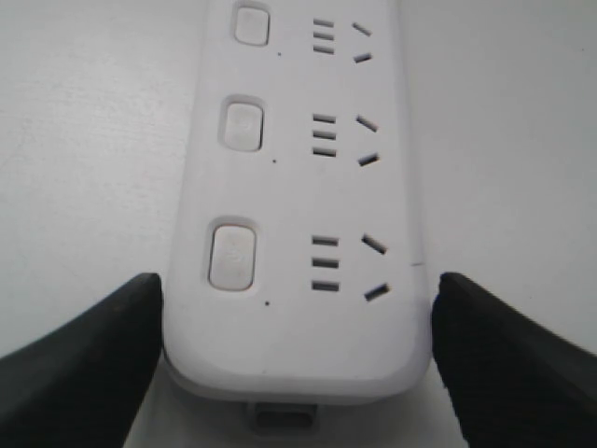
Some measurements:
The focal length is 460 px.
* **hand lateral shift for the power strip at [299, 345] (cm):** left by 0.1
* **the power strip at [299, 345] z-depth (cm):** 10.9
